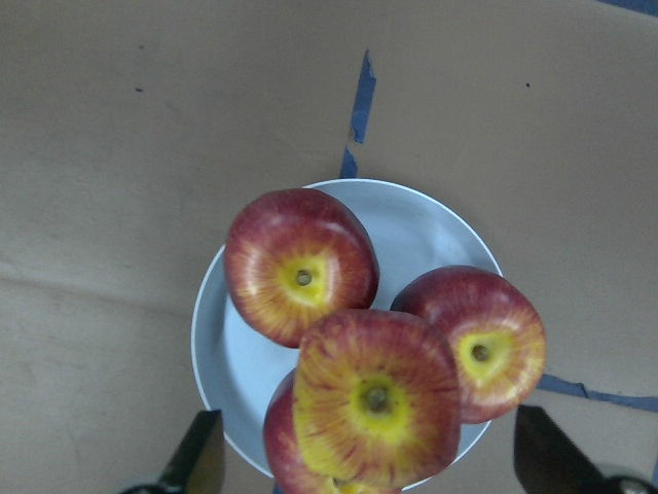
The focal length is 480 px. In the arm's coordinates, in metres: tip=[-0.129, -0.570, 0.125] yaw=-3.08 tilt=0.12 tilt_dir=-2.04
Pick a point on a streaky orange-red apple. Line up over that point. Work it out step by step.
Streaky orange-red apple: at (375, 406)
Going straight down, the gripper lands at: (366, 420)
Error right in the image ≈ 0.003 m
Error up in the image ≈ 0.005 m
Image right, in the arm's axes = (cos(yaw), sin(yaw)) = (cos(-3.08), sin(-3.08)) = (-0.998, -0.062)
Image up, in the arm's axes = (-sin(yaw), cos(yaw)) = (0.062, -0.998)
Move = error right × image right + error up × image up = 0.003 × (-0.998, -0.062) + 0.005 × (0.062, -0.998) = (-0.003, -0.005) m
New position = tip + move = (-0.129, -0.570) + (-0.003, -0.005) = (-0.132, -0.575) m
Distance to move = √((-0.003)² + (-0.005)²) = 0.006 m
Lined up to begin with (within 0.02 m)? 0.006 < 0.02, so yes
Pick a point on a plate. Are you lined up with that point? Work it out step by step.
Plate: at (416, 234)
Going straight down, the gripper lands at: (366, 420)
Error right in the image ≈ 0.046 m
Error up in the image ≈ 0.066 m
Image right, in the arm's axes = (cos(yaw), sin(yaw)) = (cos(-3.08), sin(-3.08)) = (-0.998, -0.062)
Image up, in the arm's axes = (-sin(yaw), cos(yaw)) = (0.062, -0.998)
Move = error right × image right + error up × image up = 0.046 × (-0.998, -0.062) + 0.066 × (0.062, -0.998) = (-0.042, -0.069) m
New position = tip + move = (-0.129, -0.570) + (-0.042, -0.069) = (-0.171, -0.639) m
Distance to move = √((-0.042)² + (-0.069)²) = 0.081 m
Lined up (within 0.02 m)? 0.081 ≥ 0.02, so no
